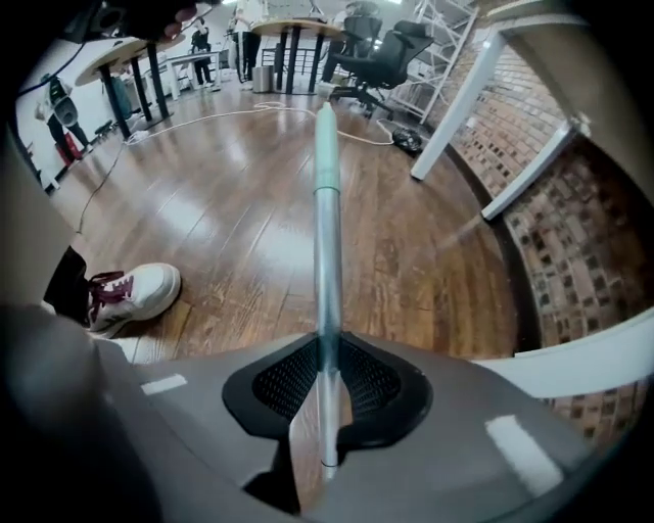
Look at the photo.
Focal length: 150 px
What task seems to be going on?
The gripper seems to be holding or moving a long rod with a pale green tip.

What is the distance between the camera and the spot seen at (x=328, y=225)? No need to be exact.
12 cm

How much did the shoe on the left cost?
Can't tell from the photo.

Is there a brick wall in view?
Yes, there is a brick wall on the right side.

